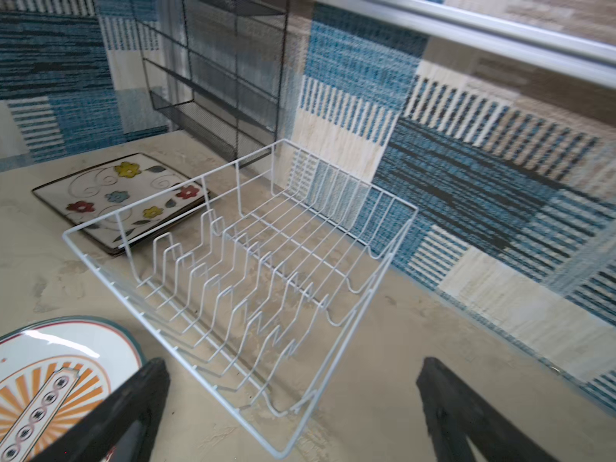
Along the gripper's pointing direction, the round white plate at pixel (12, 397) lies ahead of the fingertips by 4 inches.
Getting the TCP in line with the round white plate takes 12 inches to the left and 7 inches down.
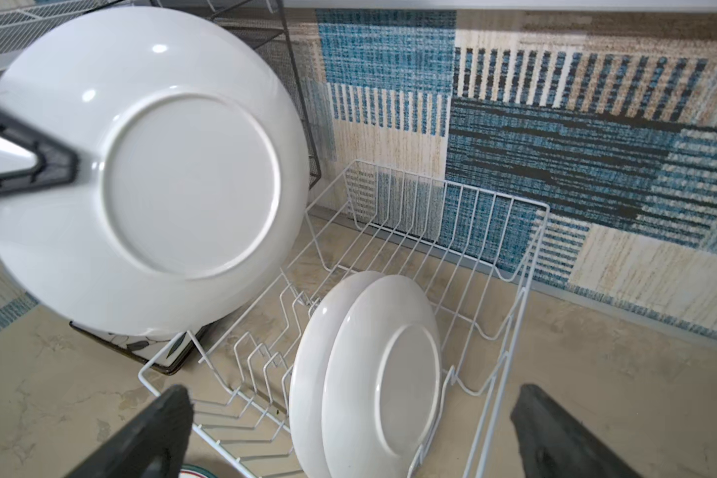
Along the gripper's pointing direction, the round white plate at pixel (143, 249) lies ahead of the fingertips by 4 inches.
